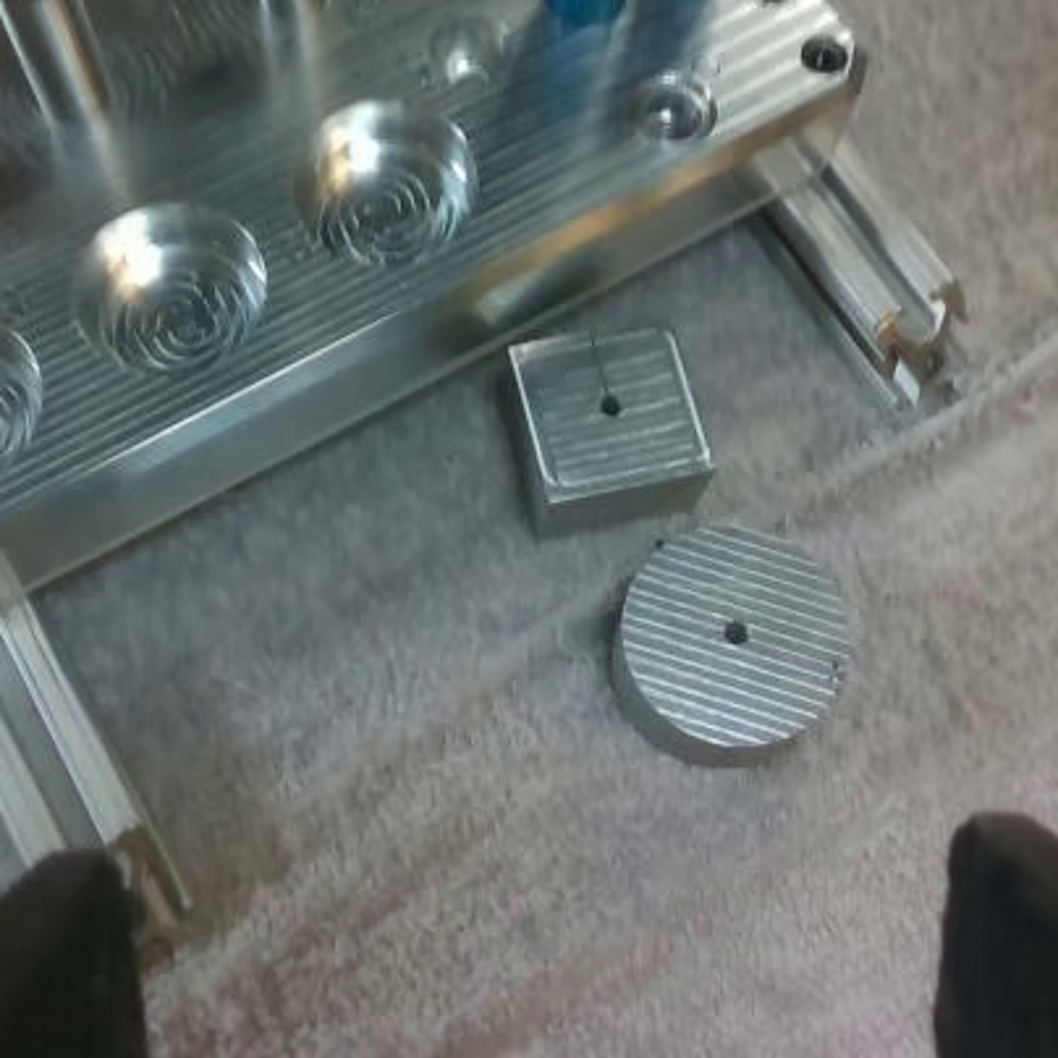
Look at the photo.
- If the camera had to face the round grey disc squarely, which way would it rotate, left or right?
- right
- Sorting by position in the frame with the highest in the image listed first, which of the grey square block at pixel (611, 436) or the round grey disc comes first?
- the grey square block
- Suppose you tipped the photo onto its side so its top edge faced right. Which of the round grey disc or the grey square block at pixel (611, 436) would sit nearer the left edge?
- the round grey disc
